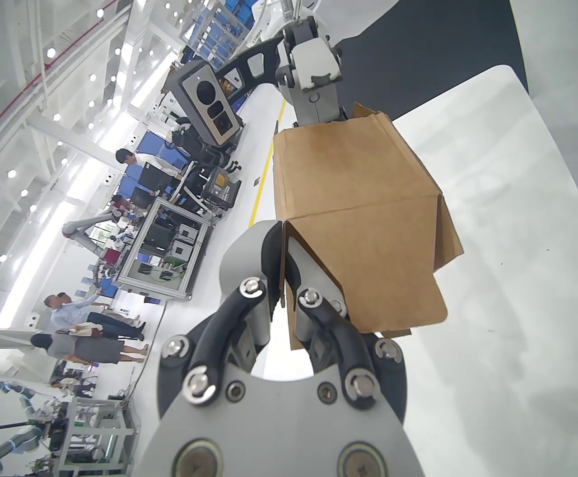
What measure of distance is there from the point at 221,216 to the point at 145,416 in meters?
2.875

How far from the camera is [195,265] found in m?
3.327

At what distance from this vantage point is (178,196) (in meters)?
3.184

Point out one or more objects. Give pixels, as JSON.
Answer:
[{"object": "carton", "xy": [351, 181]}]

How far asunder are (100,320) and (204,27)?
264.24 inches

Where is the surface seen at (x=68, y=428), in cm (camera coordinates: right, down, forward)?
(-253.7, 222.9, 223.0)

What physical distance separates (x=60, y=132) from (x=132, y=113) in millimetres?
2341

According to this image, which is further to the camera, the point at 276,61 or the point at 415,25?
the point at 415,25

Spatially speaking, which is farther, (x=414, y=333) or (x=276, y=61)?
(x=414, y=333)

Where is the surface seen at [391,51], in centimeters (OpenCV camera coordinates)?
(38.5, -66.3, 70.9)

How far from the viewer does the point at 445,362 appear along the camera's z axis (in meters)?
0.293

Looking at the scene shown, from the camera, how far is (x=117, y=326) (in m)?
3.743

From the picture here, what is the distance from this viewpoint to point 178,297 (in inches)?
113.23

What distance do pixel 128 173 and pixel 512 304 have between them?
7.375 metres

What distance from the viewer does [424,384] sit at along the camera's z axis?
299 mm

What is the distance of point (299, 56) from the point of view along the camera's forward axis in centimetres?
16.1

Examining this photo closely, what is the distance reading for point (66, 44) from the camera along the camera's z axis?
185.94 inches

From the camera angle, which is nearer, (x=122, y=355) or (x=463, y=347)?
(x=463, y=347)
